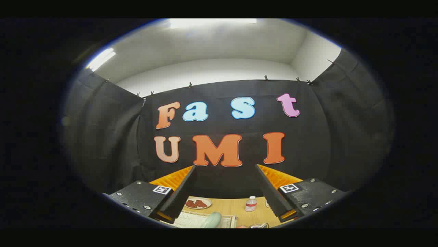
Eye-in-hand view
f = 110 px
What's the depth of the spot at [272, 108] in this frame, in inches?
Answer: 31.3 in.
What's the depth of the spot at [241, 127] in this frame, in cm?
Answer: Approximately 79.1 cm.
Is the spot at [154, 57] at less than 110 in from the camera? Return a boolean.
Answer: True
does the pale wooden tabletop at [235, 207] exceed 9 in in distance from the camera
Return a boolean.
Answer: True
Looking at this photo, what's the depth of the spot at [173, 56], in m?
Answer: The camera is 1.374 m from the spot at [173, 56].
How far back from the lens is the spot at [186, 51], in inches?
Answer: It's roughly 52.2 in from the lens.
